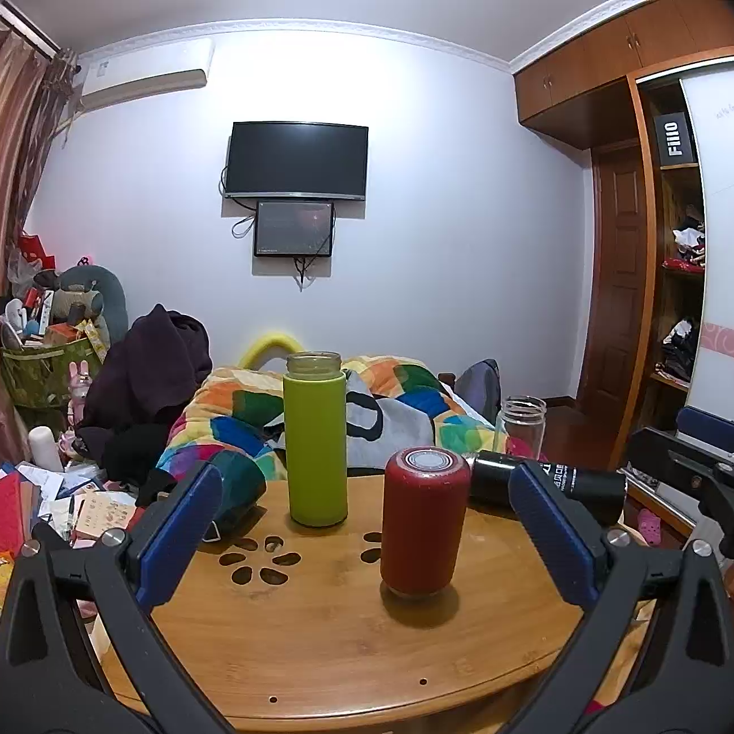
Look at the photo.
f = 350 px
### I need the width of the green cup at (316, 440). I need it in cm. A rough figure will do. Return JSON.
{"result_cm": 6}

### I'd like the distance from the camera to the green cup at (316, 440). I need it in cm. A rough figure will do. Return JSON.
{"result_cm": 33}

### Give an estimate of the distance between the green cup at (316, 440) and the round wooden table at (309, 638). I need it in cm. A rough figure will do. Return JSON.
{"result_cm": 18}

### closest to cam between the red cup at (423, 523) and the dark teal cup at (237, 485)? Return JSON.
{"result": "red cup"}

